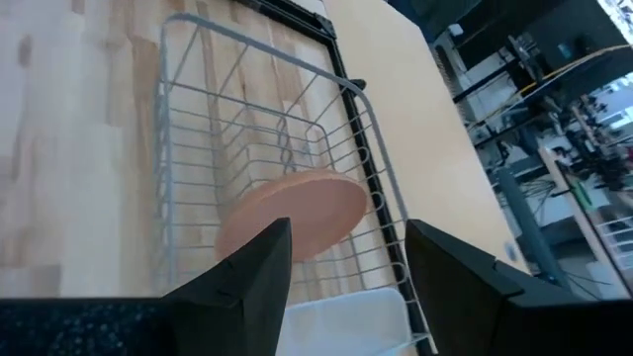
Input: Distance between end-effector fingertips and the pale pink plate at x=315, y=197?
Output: Roughly 244 millimeters
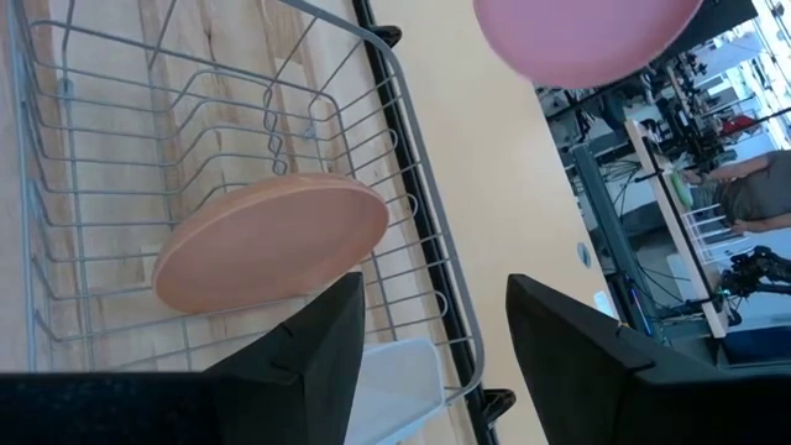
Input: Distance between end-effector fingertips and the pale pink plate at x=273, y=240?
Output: Roughly 224 millimeters
